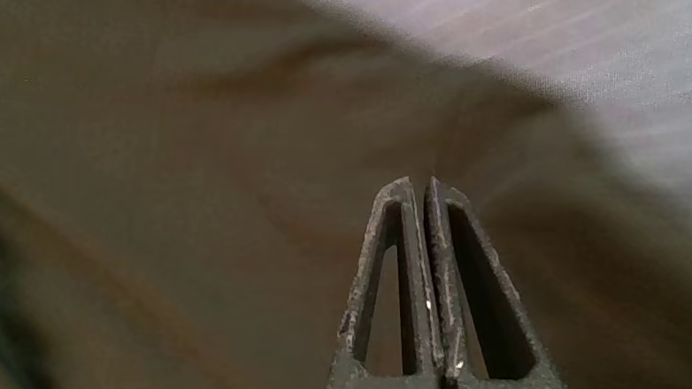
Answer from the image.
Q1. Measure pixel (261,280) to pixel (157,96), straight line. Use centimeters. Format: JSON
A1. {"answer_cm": 7.3}

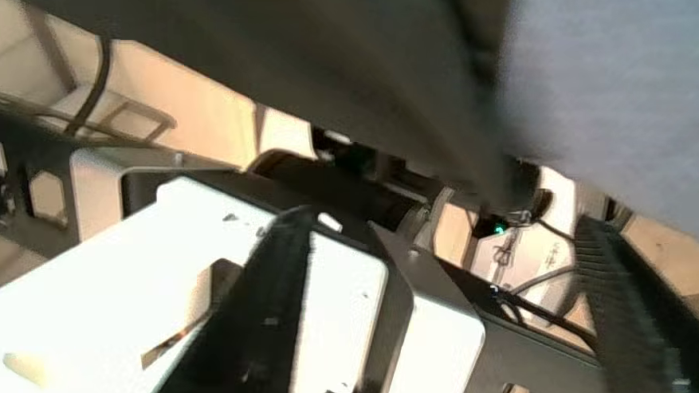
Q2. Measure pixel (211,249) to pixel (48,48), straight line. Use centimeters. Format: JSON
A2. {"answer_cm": 96.8}

